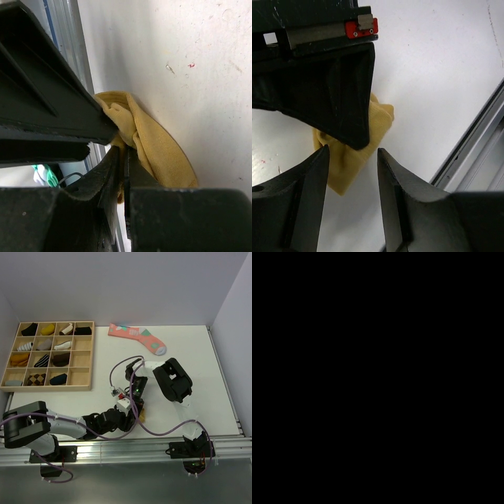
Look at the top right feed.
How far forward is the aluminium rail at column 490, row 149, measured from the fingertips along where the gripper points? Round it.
5 cm
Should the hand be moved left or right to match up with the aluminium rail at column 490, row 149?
right
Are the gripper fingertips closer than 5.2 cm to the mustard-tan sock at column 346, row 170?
yes
